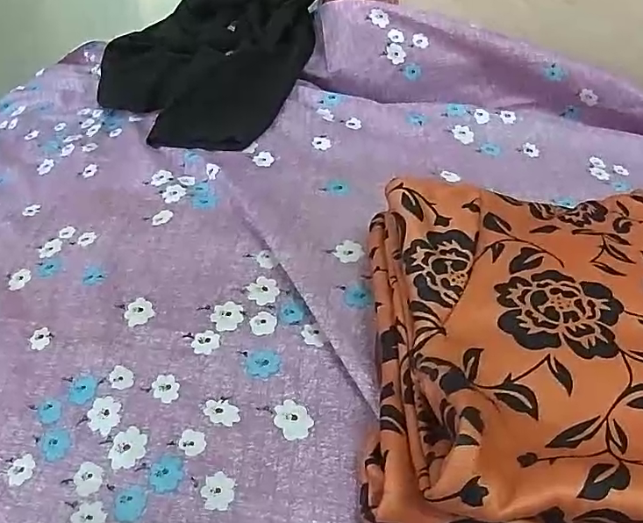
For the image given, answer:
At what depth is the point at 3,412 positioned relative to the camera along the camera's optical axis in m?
0.284

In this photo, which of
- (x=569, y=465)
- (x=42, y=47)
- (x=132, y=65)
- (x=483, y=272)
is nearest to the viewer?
(x=569, y=465)

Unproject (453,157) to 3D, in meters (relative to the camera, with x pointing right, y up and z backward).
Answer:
(0.129, 0.108, -0.527)

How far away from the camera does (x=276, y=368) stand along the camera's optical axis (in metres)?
0.311

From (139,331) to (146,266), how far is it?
0.070 m

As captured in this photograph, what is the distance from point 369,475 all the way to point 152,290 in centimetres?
21.3

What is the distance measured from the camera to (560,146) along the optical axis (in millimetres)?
550

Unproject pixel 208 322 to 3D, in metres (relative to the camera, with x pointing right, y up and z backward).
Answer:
(-0.073, -0.038, -0.344)

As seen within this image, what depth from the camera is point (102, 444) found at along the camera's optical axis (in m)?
0.266

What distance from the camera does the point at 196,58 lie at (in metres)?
0.586

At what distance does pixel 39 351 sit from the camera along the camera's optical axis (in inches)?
12.90

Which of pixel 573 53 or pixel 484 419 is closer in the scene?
pixel 484 419

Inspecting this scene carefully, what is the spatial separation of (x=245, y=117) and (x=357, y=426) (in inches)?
15.63

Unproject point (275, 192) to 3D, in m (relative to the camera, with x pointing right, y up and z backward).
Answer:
(-0.040, 0.061, -0.471)

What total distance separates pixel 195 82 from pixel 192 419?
0.416 meters

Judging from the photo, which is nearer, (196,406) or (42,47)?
(196,406)

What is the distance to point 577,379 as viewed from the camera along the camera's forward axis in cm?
24.5

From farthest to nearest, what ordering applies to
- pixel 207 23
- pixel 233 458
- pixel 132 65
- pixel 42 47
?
pixel 42 47
pixel 207 23
pixel 132 65
pixel 233 458

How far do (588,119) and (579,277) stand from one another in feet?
1.287

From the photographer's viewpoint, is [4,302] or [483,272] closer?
[483,272]

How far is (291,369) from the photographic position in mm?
311

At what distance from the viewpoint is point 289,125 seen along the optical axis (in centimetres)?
57.7

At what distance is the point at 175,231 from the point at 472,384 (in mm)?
281
